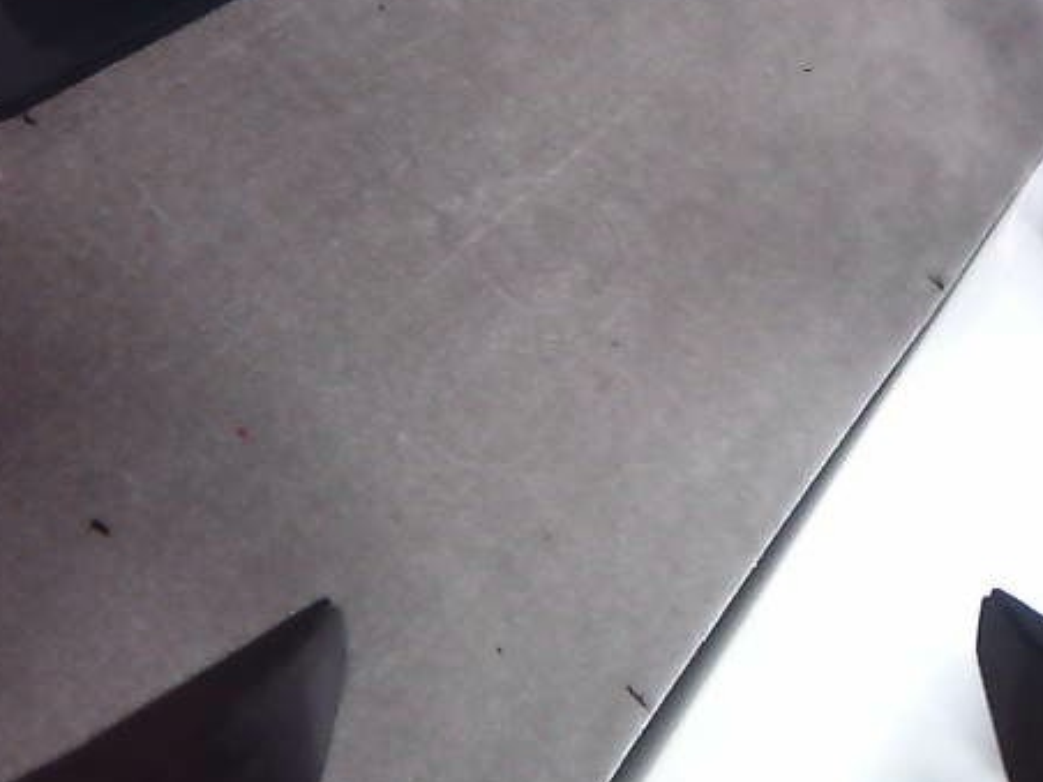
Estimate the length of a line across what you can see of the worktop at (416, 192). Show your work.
Actual size ≈ 25.7 cm
Opposite edges: (182, 30), (815, 469)
Apparent size = √((815 − 182)² + (469 − 30)²) = 770 px
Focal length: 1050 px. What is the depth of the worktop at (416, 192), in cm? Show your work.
Distance from the camera = focal length × actual size ÷ apparent size = 1050 × 25.7 ÷ 770 = 35.0 cm
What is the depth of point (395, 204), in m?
0.345
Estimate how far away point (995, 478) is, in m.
0.417
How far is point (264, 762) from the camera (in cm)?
10.1
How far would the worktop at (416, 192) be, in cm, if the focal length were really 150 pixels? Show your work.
Distance from the camera = focal length × actual size ÷ apparent size = 150 × 25.7 ÷ 770 = 5.0 cm
